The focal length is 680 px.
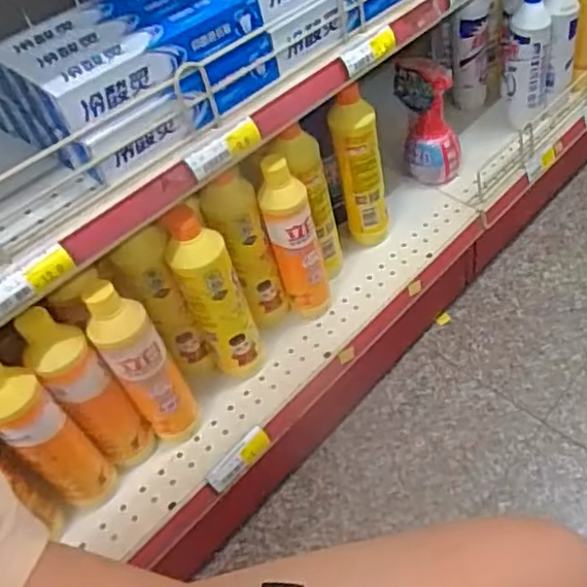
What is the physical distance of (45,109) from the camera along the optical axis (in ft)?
1.995

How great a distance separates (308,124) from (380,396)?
0.421 m

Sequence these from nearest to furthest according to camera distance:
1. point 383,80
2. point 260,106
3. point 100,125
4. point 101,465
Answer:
point 100,125 < point 260,106 < point 101,465 < point 383,80

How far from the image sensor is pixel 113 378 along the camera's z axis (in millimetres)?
731

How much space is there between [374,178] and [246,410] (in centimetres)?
33.3

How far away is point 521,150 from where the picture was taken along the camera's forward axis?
103.9 cm

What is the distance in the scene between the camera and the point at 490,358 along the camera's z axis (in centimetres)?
102.9

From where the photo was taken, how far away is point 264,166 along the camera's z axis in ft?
2.441

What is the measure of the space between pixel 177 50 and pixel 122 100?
6.4 cm

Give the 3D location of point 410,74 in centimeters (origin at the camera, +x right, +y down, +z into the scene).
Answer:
(16.9, -30.9, 94.0)

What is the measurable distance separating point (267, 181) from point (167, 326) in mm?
198

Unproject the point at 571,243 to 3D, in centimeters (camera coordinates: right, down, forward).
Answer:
(50.7, -9.2, 116.0)

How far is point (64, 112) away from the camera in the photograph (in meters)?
0.590

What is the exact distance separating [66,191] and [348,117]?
328mm

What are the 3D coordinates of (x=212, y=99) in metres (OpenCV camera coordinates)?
(-0.068, -0.180, 0.657)

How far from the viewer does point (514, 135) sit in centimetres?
103.8

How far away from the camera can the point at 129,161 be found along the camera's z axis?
2.087 feet

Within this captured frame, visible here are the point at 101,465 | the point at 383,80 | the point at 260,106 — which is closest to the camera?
the point at 260,106

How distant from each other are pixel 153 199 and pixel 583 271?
77.5cm

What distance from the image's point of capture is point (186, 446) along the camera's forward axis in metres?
0.818

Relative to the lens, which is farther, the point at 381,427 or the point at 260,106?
the point at 381,427

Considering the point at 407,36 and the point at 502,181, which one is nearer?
the point at 407,36

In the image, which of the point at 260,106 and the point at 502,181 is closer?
the point at 260,106
